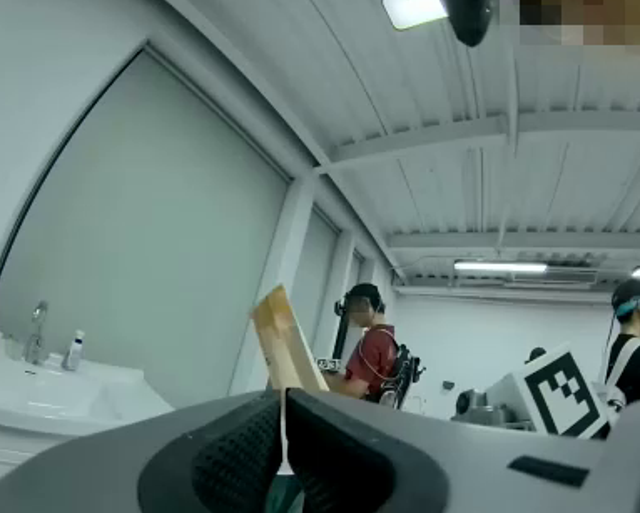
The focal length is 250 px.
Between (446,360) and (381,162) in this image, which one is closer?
(381,162)

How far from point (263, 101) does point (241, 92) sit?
7.86 inches

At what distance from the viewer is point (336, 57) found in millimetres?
1383

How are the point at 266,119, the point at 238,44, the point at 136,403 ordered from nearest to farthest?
1. the point at 136,403
2. the point at 238,44
3. the point at 266,119

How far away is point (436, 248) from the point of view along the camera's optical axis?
3.07 metres

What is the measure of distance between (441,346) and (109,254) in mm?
4439

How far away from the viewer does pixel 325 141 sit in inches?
78.87

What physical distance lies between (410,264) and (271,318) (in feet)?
13.43

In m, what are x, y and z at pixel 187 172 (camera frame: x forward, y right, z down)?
(1.309, -0.752, -0.501)

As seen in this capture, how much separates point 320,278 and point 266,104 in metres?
1.65

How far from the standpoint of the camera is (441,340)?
3.90 m

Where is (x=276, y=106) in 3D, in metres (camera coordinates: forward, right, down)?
(1.574, -0.271, -1.032)

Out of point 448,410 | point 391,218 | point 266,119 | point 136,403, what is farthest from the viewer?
point 448,410

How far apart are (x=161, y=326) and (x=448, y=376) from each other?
4.12 m

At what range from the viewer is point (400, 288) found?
427.2cm

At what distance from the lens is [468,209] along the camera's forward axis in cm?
253.7

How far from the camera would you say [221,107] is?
58.34 inches

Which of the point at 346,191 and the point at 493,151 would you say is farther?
the point at 346,191

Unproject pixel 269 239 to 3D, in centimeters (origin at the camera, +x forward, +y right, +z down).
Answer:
(191.0, -38.4, -13.3)

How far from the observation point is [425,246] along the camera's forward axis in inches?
123.44

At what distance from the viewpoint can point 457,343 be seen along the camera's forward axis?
3782 mm

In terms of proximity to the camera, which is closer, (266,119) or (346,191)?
(266,119)

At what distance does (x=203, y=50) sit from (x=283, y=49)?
49.5 cm
